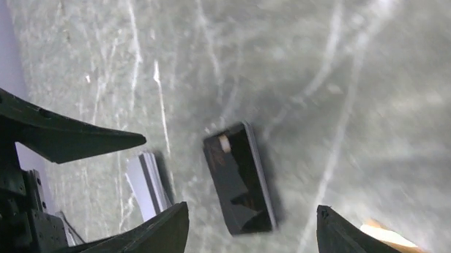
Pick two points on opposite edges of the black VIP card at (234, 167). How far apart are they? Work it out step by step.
Actual size ~ 8.7 cm
Edge pixels: (225, 129), (251, 232)
Size in the image = sqrt((251 - 225)**2 + (232 - 129)**2) = 106 px
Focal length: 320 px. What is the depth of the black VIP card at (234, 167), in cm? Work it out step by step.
Depth = focal length * actual size / size in the image = 320 * 8.7 / 106 = 26.3 cm
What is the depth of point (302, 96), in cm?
21.4
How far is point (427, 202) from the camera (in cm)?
17.5
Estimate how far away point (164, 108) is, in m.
0.328
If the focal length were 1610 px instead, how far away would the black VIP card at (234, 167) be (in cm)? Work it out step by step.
Depth = focal length * actual size / size in the image = 1610 * 8.7 / 106 = 132.1 cm
